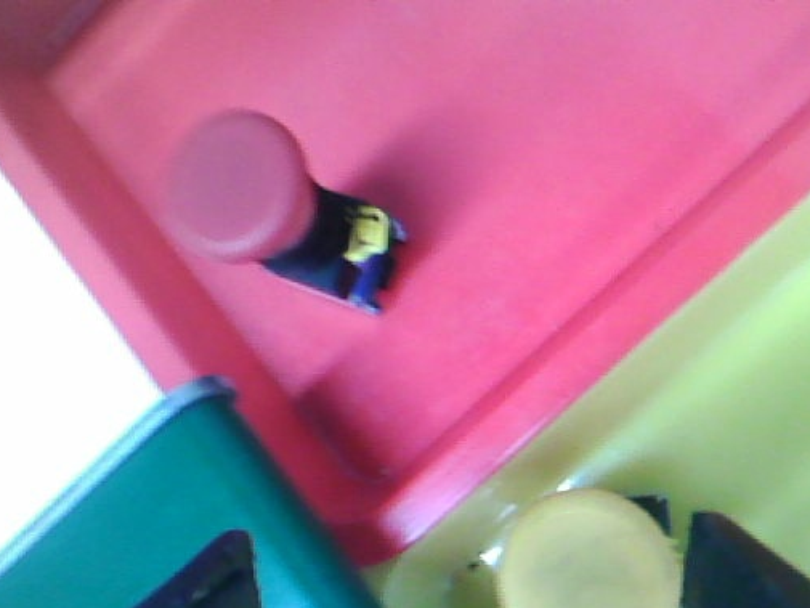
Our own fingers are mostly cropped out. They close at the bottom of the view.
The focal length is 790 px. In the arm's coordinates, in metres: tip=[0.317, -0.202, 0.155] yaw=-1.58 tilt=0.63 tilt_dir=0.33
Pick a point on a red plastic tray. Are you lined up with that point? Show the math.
Red plastic tray: pixel (579, 159)
Going straight down, the gripper lands at: (542, 572)
Gap right in the picture ≈ 0.007 m
Gap up in the picture ≈ 0.126 m
Picture right, in the arm's axes = (cos(yaw), sin(yaw)) = (cos(-1.58), sin(-1.58)) = (-0.009, -1.000)
Picture up, in the arm's axes = (-sin(yaw), cos(yaw)) = (1.000, -0.009)
Move = gap right · picture right + gap up · picture up = 0.007 · (-0.009, -1.000) + 0.126 · (1.000, -0.009) = (0.126, -0.008) m
New position = tip + move = (0.317, -0.202) + (0.126, -0.008) = (0.443, -0.210) m
Distance to move = √(0.126² + (-0.008)²) = 0.126 m
Lined up (within 0.02 m)? 0.126 ≥ 0.02, so no
